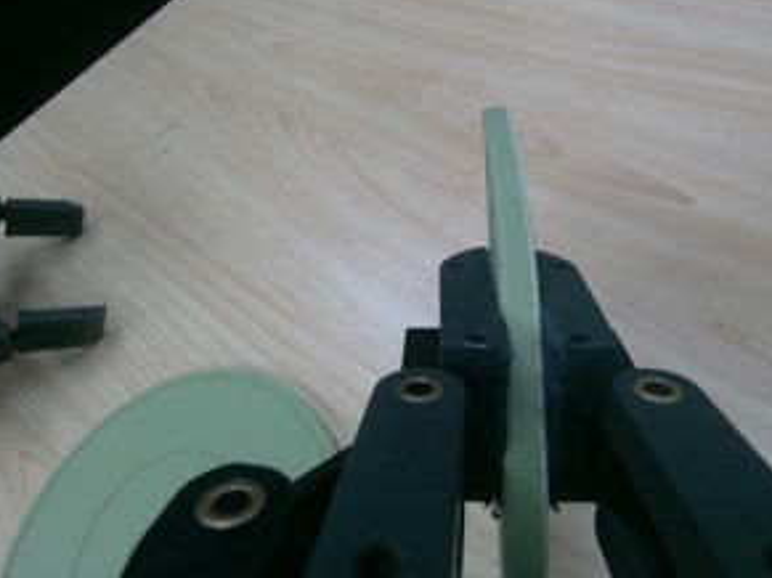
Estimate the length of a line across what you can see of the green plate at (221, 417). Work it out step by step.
Real size ≈ 13.8 cm
Edge pixels: (13, 547), (295, 394)
Size in the image = √((295 - 13)² + (547 - 394)²) = 321 px
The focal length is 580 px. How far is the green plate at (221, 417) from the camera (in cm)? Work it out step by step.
Distance = focal length × real size / size in the image = 580 × 13.8 / 321 = 24.9 cm
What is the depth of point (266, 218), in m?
0.333
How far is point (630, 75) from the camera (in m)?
0.318
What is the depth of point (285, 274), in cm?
30.6
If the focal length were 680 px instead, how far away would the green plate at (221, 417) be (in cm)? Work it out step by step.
Distance = focal length × real size / size in the image = 680 × 13.8 / 321 = 29.2 cm
